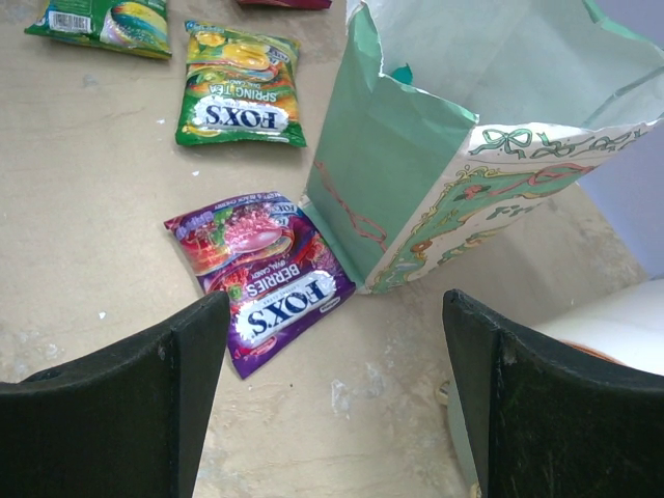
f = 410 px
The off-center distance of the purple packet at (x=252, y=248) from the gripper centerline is 3.1 inches left.
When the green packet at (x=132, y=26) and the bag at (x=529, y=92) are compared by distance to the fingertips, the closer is the bag.
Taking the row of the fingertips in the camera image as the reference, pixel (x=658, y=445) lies below it.
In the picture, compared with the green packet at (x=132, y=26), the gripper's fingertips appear lower.
